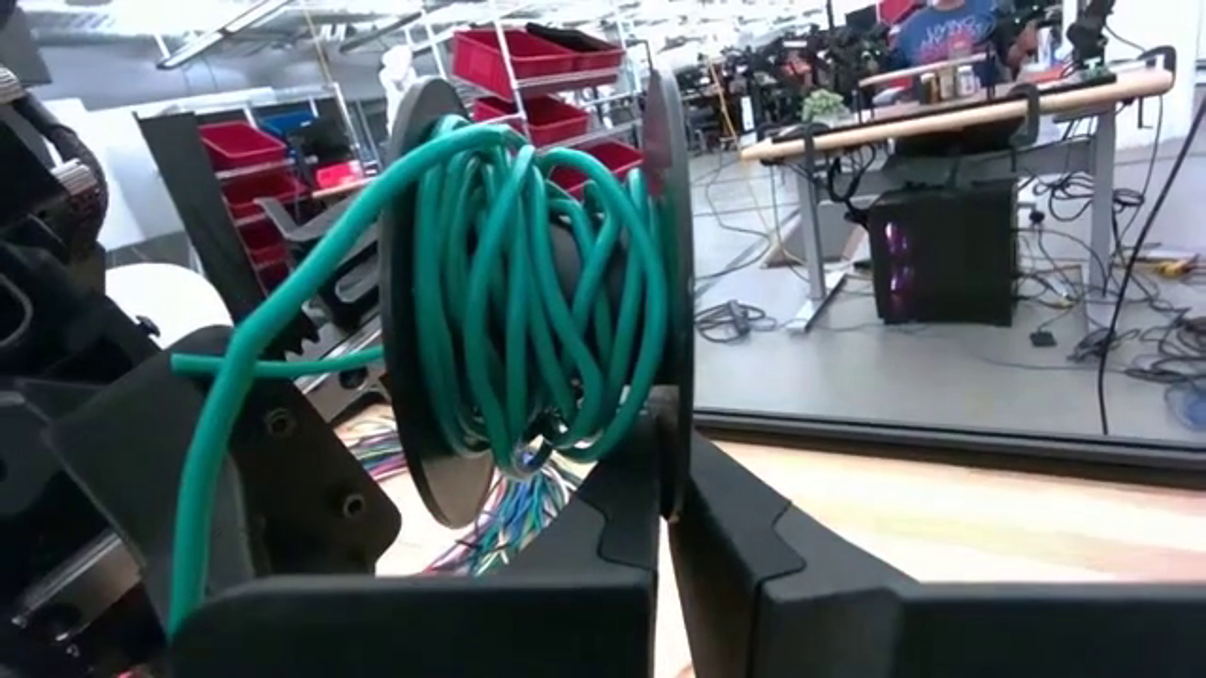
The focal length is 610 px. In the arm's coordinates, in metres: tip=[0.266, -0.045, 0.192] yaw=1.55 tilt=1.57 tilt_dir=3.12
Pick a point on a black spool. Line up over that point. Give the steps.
Black spool: at (649, 208)
Going straight down, the gripper lands at: (664, 446)
Offset right in the picture ≈ 0.009 m, after correcting for the viewing angle (in raw pixels, the point is left of the landing spot)
Offset up in the picture ≈ -0.002 m
Picture right, in the arm's axes = (cos(yaw), sin(yaw)) = (cos(1.55), sin(1.55)) = (0.021, 1.000)
Picture up, in the arm's axes = (-sin(yaw), cos(yaw)) = (-1.000, 0.021)
Move = offset right × picture right + offset up × picture up = 0.009 × (0.021, 1.000) + (-0.002) × (-1.000, 0.021) = (0.002, 0.009) m
Goal = tip + move = (0.266, -0.045) + (0.002, 0.009) = (0.268, -0.036) m
Distance to move = √(0.002² + 0.009²) = 0.009 m
Lined up before the move (within 0.02 m)? 0.009 < 0.02, so yes
